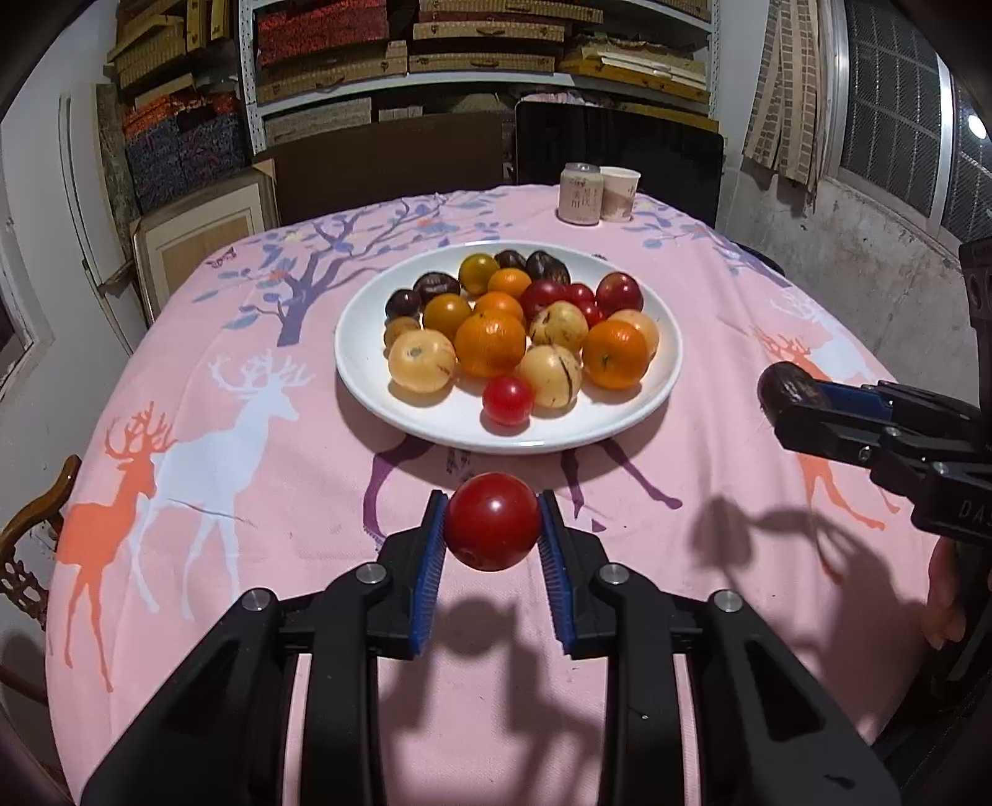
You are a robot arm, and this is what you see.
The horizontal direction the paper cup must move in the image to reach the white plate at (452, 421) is left.
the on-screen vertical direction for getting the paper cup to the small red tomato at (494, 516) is down
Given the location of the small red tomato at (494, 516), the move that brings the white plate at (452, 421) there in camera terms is 1.0 inches right, 0.8 inches down and 5.2 inches back.
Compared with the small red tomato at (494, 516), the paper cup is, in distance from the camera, farther.
